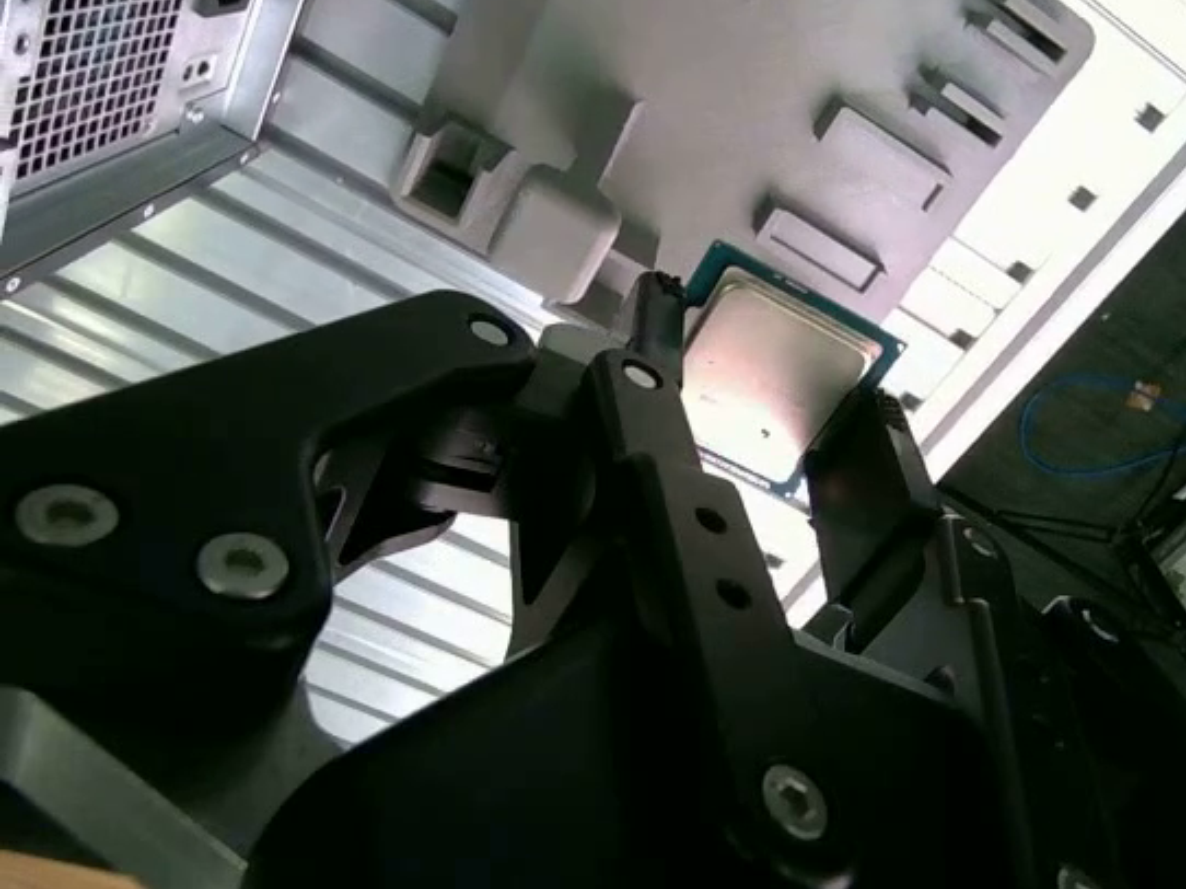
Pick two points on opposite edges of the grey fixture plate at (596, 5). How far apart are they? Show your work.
Actual size ≈ 23.2 cm
Edges: (452, 40), (1023, 136)
Size in pixels = sqrt((1023 - 452)^2 + (136 - 40)^2) = 579 px
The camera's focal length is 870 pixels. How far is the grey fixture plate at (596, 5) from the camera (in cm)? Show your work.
Depth = focal length * actual size / size in pixels = 870 * 23.2 / 579 = 34.9 cm
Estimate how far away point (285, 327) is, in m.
0.411
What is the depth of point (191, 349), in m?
0.418
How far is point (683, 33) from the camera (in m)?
0.334
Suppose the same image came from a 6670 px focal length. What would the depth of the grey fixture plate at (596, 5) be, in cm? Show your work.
Depth = focal length * actual size / size in pixels = 6670 * 23.2 / 579 = 267.3 cm
